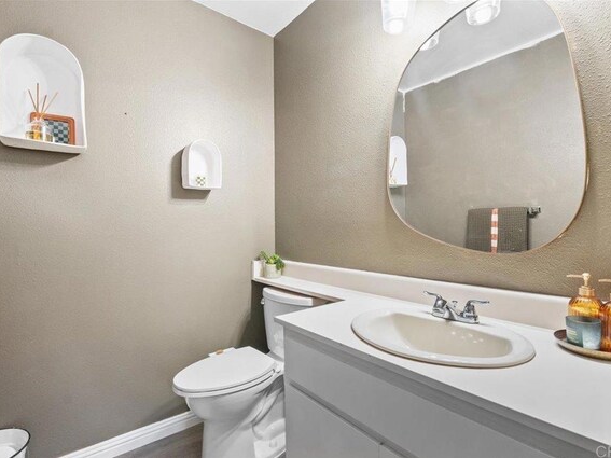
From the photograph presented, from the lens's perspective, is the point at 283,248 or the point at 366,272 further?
the point at 283,248

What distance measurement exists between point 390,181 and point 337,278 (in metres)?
0.58

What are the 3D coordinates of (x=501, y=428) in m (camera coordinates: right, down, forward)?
(0.37, 0.38, 0.59)

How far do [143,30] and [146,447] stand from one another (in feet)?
7.27

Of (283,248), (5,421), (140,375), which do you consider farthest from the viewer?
(283,248)

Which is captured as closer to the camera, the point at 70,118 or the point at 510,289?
the point at 510,289

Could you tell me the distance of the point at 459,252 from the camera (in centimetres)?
120

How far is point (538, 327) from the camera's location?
98 centimetres

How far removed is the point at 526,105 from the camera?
1.02 m

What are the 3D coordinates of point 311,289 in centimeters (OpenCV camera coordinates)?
(3, 32, 164)

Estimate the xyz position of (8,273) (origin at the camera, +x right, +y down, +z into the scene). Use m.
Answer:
(-1.27, 0.19, 1.34)

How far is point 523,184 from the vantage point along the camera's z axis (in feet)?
3.39

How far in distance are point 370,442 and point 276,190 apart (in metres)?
1.64

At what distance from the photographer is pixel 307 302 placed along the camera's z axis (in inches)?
61.8

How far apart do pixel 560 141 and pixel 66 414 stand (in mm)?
2272

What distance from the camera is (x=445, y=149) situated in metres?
1.24

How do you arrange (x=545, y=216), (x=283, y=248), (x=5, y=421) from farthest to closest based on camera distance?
(x=283, y=248) → (x=5, y=421) → (x=545, y=216)

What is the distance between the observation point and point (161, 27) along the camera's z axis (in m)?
1.73

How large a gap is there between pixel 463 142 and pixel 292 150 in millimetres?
1105

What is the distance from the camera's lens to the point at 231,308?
1.99m

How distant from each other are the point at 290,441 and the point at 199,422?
100 cm

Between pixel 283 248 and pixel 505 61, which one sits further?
pixel 283 248

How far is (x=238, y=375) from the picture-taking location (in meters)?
1.41
